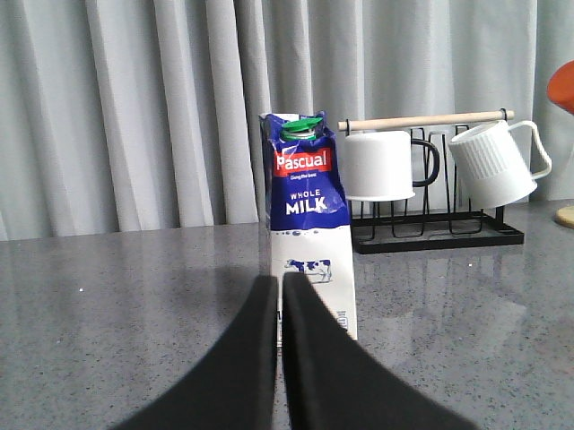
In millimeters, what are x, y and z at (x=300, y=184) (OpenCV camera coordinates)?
(11, -9, 355)

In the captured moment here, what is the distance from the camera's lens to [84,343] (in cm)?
41.0

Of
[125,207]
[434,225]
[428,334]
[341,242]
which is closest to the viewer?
[341,242]

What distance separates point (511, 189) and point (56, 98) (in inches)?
27.30

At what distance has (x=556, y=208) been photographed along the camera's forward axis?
78.1cm

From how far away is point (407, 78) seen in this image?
0.774 m

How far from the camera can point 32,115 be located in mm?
714

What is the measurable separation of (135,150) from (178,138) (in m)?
0.073

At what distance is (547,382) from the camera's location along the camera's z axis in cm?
32.3

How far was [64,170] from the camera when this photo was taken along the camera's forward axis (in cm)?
73.2

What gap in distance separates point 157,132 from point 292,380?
72.6 centimetres

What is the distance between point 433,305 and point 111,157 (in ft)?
1.817

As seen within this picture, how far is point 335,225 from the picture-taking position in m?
0.363

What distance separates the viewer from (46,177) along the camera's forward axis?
0.736 metres

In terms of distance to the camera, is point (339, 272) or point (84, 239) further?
point (84, 239)

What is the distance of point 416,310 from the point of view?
17.35 inches

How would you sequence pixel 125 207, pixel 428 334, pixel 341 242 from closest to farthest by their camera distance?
pixel 341 242 → pixel 428 334 → pixel 125 207

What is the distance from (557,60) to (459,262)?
495 mm

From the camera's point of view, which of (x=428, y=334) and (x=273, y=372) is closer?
(x=273, y=372)

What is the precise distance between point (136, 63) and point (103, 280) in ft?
1.213

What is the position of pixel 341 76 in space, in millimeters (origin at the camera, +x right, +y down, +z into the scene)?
(93, -207, 768)

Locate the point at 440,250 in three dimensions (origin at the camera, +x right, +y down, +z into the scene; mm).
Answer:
(208, 75, 601)

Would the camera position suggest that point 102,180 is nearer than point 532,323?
No
